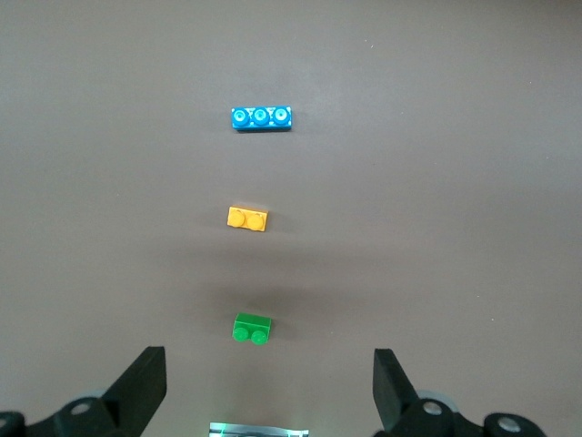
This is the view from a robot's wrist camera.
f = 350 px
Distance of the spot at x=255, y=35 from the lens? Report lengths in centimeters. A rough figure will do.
Maybe 57 cm.
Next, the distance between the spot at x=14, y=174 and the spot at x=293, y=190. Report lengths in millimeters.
About 485 mm.
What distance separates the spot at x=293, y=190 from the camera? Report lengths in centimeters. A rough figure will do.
About 61 cm from the camera.
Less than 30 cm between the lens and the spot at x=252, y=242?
No
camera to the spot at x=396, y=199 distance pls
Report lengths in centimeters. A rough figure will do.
62 cm.
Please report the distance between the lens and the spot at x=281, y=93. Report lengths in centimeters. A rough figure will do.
Its depth is about 58 cm.
